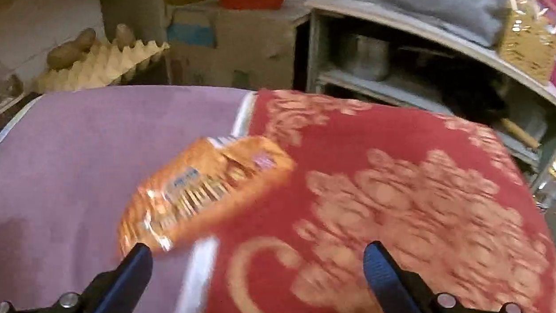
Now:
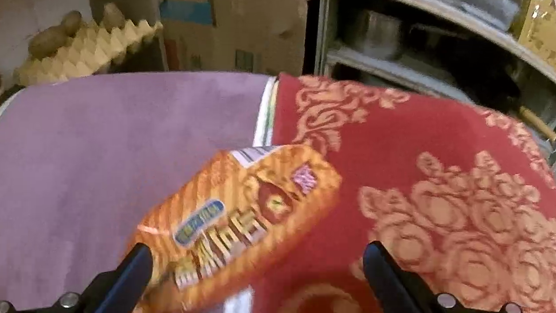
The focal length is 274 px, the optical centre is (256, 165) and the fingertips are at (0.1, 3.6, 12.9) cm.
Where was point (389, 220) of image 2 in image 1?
[333, 196]
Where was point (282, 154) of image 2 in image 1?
[247, 143]
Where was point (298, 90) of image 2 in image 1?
[270, 100]
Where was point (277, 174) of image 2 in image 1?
[241, 155]
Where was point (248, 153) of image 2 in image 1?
[221, 140]
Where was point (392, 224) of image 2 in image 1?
[336, 200]
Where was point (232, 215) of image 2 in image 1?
[205, 179]
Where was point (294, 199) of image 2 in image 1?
[253, 173]
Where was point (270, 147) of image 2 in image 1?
[238, 137]
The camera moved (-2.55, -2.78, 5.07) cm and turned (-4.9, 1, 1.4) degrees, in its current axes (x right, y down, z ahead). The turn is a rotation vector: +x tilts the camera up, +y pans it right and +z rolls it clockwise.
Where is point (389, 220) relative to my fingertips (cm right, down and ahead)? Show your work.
Match in image 1: (333, 196)
Lens distortion: too large to triangulate
Depth ≈ 14.9 cm
Right of the camera ≈ 8.0 cm
Down from the camera ≈ 3.3 cm
From the fingertips = (right, down, depth) - fingertips = (8.0, 3.3, 14.9) - (0.1, 3.6, 12.9) = (7.9, -0.3, 2.0) cm
Between the fingers? no
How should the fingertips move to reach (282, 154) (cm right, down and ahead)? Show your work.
Match in image 1: (247, 143)
Lens distortion: small
With the camera's turn undone = (247, 143) rotated by (4.9, -1, -1.4) degrees = (241, 119)
Parallax in x = 241 - 282 = -41 px
Pixels from centre = 241 - 256 = -15 px
Depth = (focal length · move right - pixels from centre · move ahead) / parallax = (274 · (-2.55) - (-15) · 5.07) / (-41) = (-698.7 - (-76.05)) / (-41) = -622.65 / (-41) = 15.2 cm
Right of the camera = (x - centre x) · depth / focal length = (282 - 256) · 15.2 / 274 = 1.4 cm
Down from the camera = (y - centre y) · depth / focal length = (154 - 165) · 15.2 / 274 = -0.6 cm
From the fingertips = (right, down, depth) - fingertips = (1.4, -0.6, 15.2) - (0.1, 3.6, 12.9) = (1.3, -4.2, 2.3) cm
Between the fingers? no
